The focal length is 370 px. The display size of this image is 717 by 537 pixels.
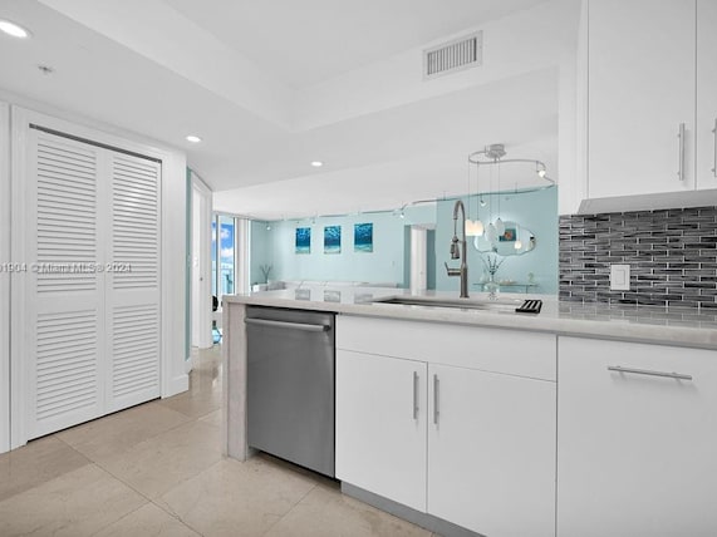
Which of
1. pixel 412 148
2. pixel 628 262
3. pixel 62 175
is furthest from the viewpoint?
pixel 412 148

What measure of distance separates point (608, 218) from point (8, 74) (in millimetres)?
3141

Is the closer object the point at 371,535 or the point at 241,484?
the point at 371,535

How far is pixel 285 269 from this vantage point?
34.0 feet

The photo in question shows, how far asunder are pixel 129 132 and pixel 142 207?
565 millimetres

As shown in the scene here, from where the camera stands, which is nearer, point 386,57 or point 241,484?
point 241,484

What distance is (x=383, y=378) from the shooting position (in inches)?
60.8

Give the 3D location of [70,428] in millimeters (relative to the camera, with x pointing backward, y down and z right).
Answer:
(-2557, 1079, -1934)

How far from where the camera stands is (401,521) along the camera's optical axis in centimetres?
155

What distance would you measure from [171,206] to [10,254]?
1.12 meters

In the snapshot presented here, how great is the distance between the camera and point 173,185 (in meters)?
3.20

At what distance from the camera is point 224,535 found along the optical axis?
150cm

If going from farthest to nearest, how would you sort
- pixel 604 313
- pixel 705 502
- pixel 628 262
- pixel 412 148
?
pixel 412 148 → pixel 628 262 → pixel 604 313 → pixel 705 502

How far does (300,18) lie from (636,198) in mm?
1850

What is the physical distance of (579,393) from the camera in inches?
45.5

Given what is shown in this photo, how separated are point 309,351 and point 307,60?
1847 mm

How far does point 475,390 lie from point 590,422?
0.36 metres

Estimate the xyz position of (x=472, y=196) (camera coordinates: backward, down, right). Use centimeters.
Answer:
(-691, -136, 215)

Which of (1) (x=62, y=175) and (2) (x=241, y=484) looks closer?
(2) (x=241, y=484)

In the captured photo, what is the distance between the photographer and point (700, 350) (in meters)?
1.00

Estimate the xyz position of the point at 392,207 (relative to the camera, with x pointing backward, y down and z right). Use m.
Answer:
(-8.44, -1.39, 0.78)

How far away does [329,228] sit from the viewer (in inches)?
385

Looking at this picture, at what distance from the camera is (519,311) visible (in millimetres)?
1359
